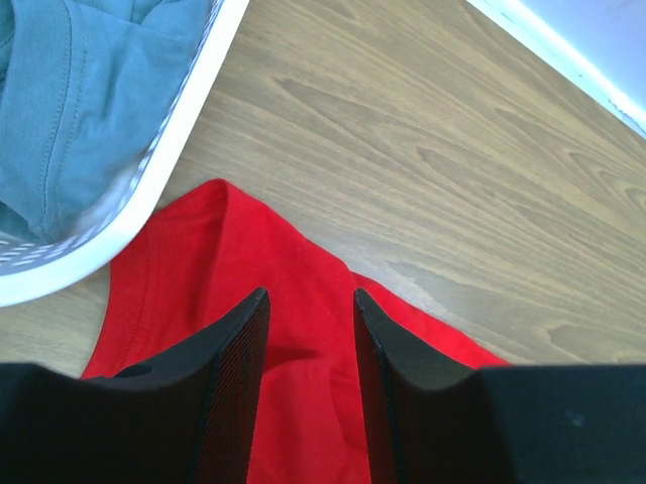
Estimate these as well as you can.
closer: point column 444, row 153 or point column 243, row 287 ... Point column 243, row 287
closer: point column 500, row 347 or point column 24, row 251 ... Point column 24, row 251
closer: point column 9, row 274 or point column 415, row 151 ... Point column 9, row 274
point column 24, row 251 / point column 444, row 153 distance ... 291 millimetres
point column 367, row 215 camera depth ... 301 millimetres
point column 9, row 274 to point column 367, row 215 dist ... 218 millimetres
